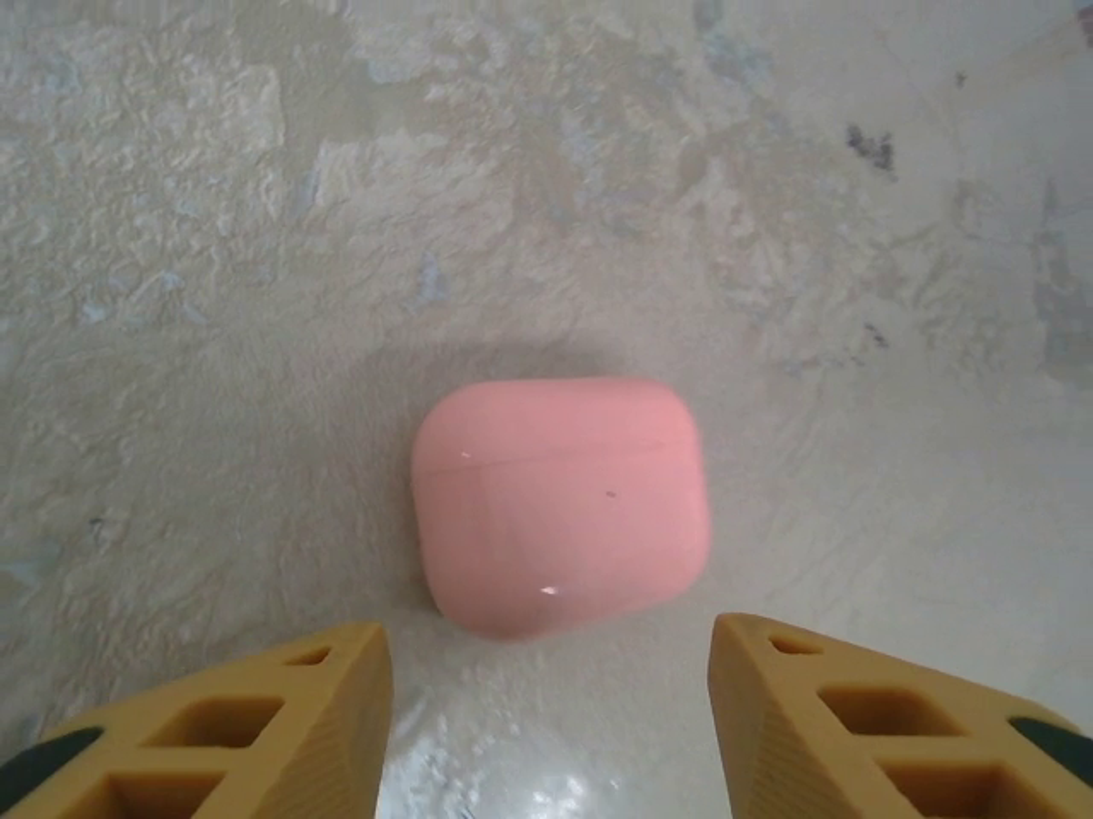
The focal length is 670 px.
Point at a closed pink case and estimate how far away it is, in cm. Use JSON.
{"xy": [561, 505], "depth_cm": 11.1}
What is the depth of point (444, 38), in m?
0.141
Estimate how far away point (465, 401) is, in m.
0.110
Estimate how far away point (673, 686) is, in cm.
14.3
